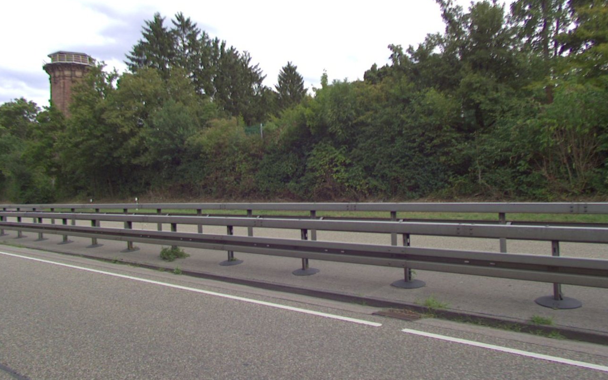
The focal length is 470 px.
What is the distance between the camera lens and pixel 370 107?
28816 mm

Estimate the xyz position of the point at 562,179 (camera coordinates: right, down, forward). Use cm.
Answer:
(1126, -42, 2105)

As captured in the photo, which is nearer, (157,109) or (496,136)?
(496,136)

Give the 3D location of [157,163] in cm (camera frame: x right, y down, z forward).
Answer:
(-1379, -243, 4369)

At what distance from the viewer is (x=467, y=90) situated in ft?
79.4

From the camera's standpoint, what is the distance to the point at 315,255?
781 centimetres

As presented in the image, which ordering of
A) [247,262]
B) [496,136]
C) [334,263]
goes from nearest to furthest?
[334,263], [247,262], [496,136]

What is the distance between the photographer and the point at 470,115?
1110 inches

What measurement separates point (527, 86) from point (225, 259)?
21.8m

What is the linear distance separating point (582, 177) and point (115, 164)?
37.9m

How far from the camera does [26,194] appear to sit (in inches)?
2580

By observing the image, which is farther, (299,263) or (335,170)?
(335,170)

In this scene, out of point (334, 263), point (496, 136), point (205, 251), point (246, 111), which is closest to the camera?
point (334, 263)

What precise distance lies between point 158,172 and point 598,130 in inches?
1374

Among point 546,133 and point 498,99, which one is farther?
point 498,99

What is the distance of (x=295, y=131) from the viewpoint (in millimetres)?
30770

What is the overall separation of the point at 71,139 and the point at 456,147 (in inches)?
1431

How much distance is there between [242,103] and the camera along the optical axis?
5877cm

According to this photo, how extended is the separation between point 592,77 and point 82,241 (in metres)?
26.1

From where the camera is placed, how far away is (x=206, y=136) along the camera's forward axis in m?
36.7

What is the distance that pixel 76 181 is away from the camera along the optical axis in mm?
53992

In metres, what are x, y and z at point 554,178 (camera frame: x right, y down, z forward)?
(11.07, -0.48, 21.33)

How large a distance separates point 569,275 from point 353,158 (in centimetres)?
2364
